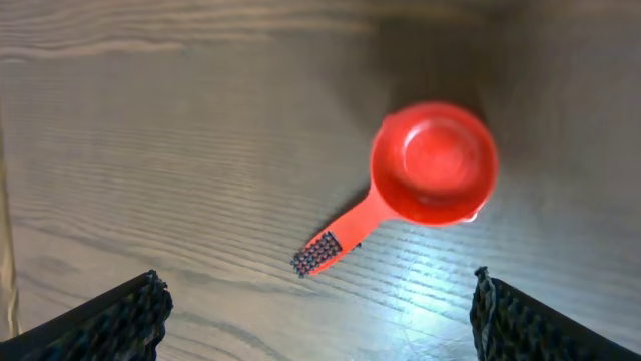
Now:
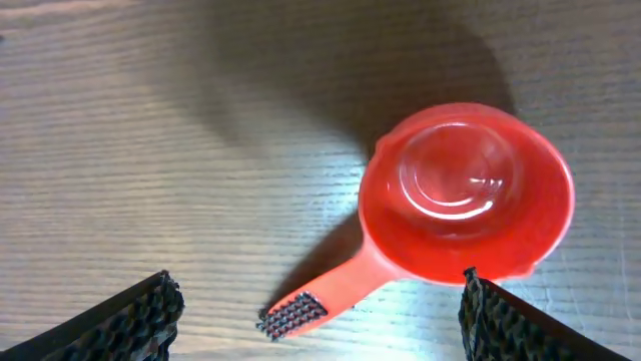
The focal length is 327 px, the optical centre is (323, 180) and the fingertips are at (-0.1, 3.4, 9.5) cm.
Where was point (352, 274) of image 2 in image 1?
[360, 213]
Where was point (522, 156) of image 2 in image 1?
[481, 154]
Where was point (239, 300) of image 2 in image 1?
[282, 243]
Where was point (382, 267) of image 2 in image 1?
[381, 207]
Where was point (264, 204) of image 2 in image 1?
[317, 164]
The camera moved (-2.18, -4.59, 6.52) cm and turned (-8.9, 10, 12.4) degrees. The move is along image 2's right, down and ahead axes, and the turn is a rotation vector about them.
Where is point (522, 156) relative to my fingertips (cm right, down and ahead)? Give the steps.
Same point in image 1: (481, 154)
Lens distortion: small
Corrected for the turn = (481, 154) rotated by (8.9, -10, -12.4) degrees = (405, 79)
Disparity in x = 405 - 522 = -117 px
Pixels from centre = 405 - 323 = 82 px
Depth = (focal length * move right - pixels from centre * move ahead) / disparity = (327 * (-2.18) - 82 * 6.52) / (-117) = (-712.86 - 534.64) / (-117) = -1247.5 / (-117) = 10.7 cm
Right of the camera = (x - centre x) * depth / focal length = (522 - 323) * 10.7 / 327 = 6.5 cm
Down from the camera = (y - centre y) * depth / focal length = (156 - 180) * 10.7 / 327 = -0.8 cm
From the fingertips = (right, down, depth) - fingertips = (6.5, -0.8, 10.7) - (-0.1, 3.4, 9.5) = (6.6, -4.2, 1.2) cm
If I closed now, would that point be between the fingertips? no
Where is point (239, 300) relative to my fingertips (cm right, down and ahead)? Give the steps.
Same point in image 1: (282, 243)
Lens distortion: small
Corrected for the turn = (282, 243) rotated by (8.9, -10, -12.4) degrees = (233, 207)
Disparity in y = 207 - 300 = -93 px
Pixels from centre = 207 - 180 = 27 px
Depth = (focal length * move down - pixels from centre * move ahead) / disparity = (327 * (-4.59) - 27 * 6.52) / (-93) = (-1500.93 - 176.04) / (-93) = -1676.97 / (-93) = 18.0 cm
Right of the camera = (x - centre x) * depth / focal length = (239 - 323) * 18.0 / 327 = -4.6 cm
Down from the camera = (y - centre y) * depth / focal length = (300 - 180) * 18.0 / 327 = 6.6 cm
From the fingertips = (right, down, depth) - fingertips = (-4.6, 6.6, 18.0) - (-0.1, 3.4, 9.5) = (-4.5, 3.2, 8.5) cm
If I closed now, would that point be between the fingertips? no
